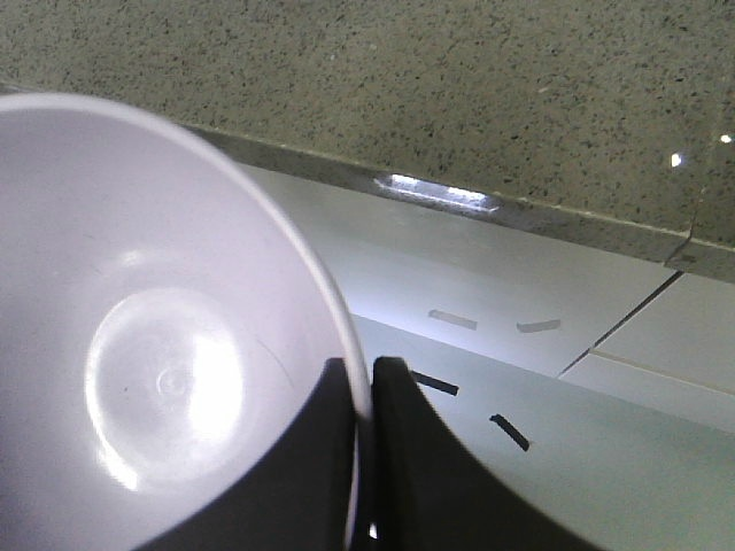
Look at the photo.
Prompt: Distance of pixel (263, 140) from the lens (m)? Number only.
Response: 0.310

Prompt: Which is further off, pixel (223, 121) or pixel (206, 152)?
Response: pixel (223, 121)

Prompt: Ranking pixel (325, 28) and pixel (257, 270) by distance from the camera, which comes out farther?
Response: pixel (325, 28)

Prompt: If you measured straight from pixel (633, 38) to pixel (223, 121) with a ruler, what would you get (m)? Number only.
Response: 0.214

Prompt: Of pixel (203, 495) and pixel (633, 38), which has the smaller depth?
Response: pixel (203, 495)

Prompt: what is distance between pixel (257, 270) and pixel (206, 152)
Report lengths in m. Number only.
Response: 0.033

